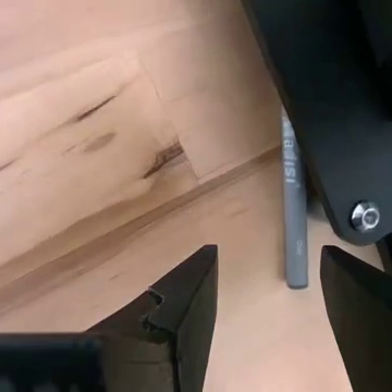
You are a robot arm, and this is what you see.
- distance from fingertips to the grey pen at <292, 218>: 1.6 centimeters
